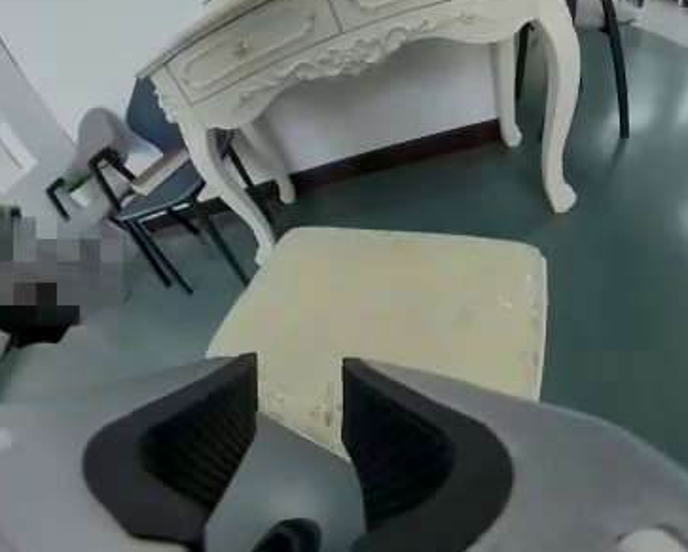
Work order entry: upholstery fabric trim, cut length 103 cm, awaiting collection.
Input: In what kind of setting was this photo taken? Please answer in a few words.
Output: An indoor room with furniture
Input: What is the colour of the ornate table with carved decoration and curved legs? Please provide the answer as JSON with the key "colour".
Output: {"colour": "white"}
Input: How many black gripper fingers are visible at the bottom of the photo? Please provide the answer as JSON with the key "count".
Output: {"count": 2}
Input: What's the depth of the cushion at pixel <406, 304> in this frame? Report lengths in m. A rough figure will do.
Output: Depth: 0.30 m.
Input: quick q: point <88, 348> farther from cam than point <306, 344>?
Output: Yep
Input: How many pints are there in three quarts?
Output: There are six pints in three quarts.
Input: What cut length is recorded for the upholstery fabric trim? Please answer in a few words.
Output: 103 cm
Input: How far is point <76, 169> from the cushion at pixel <406, 304>? Report lengths in m. A rough figure will do.
Output: I'd say 1.62 m.
